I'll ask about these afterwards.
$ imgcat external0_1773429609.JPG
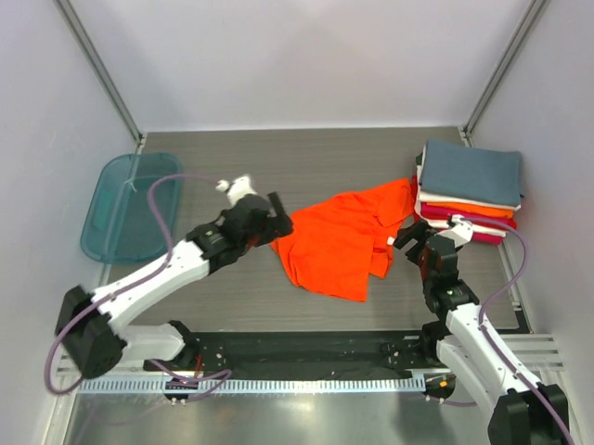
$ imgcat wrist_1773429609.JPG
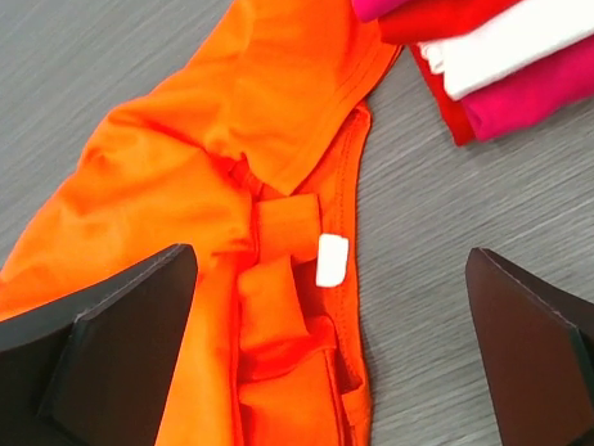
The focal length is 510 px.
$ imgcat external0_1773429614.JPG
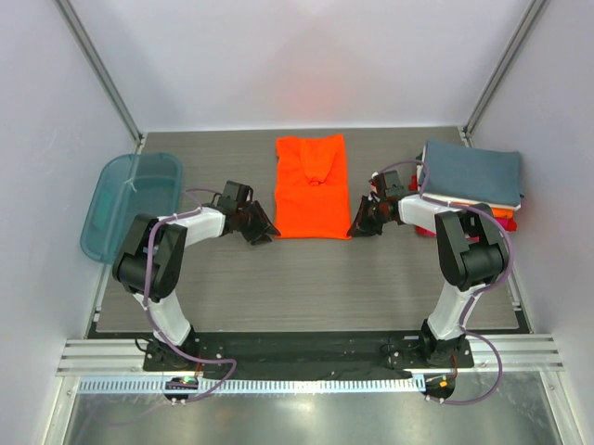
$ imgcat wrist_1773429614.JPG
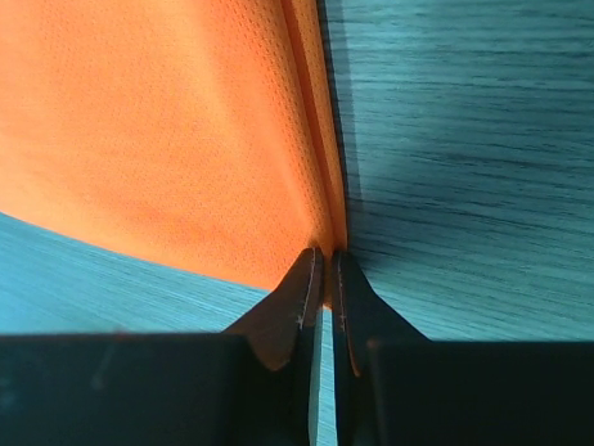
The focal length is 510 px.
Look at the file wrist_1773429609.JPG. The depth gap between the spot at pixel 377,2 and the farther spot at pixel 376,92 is 10 cm.
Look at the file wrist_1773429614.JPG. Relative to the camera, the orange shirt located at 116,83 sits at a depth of 15 cm.
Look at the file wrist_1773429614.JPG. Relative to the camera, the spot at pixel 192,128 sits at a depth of 14 cm.
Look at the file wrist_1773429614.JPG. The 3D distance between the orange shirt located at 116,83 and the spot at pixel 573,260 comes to 13 cm.
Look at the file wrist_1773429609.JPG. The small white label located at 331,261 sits 25 cm from the camera.
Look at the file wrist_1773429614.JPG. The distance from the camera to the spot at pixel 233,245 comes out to 17 cm.
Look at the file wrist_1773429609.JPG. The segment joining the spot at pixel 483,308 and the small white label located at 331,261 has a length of 13 cm.
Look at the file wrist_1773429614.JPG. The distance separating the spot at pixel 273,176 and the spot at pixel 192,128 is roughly 3 cm.
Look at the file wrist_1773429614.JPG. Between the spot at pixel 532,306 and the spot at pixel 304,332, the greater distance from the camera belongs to the spot at pixel 532,306.
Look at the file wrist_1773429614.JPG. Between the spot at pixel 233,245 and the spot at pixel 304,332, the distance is 8 cm.
